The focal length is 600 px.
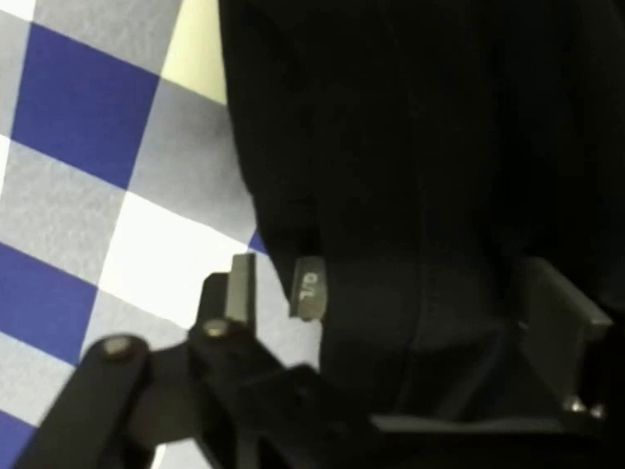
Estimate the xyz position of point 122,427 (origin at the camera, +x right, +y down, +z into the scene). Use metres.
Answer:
(-0.030, 0.030, 0.093)

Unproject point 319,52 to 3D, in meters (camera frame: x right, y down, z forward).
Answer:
(0.001, -0.046, 0.150)

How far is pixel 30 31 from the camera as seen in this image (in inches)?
6.72

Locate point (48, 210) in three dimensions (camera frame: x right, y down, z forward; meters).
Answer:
(-0.089, -0.008, 0.197)

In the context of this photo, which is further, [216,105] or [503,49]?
[216,105]

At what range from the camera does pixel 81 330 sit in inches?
8.61

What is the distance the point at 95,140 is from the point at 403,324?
0.108 meters

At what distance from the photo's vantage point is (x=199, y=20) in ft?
0.540

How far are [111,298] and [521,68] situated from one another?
0.150 metres

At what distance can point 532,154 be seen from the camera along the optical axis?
154mm

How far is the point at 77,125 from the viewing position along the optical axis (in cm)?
18.2

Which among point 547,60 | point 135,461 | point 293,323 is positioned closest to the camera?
point 135,461

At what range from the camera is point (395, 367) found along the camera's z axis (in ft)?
0.546

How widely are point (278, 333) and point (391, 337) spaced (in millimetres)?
58

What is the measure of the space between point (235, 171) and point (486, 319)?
83mm

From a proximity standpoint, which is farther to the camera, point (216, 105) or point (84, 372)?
point (216, 105)

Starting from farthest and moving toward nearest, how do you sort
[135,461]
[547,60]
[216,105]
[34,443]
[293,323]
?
[293,323] > [216,105] > [547,60] > [135,461] > [34,443]

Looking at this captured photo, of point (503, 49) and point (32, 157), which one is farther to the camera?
point (32, 157)

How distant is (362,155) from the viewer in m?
0.154

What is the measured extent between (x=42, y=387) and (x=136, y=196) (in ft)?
0.322

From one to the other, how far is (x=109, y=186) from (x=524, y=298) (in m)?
0.128

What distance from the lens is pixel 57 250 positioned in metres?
0.204

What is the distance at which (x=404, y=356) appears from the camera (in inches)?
6.49
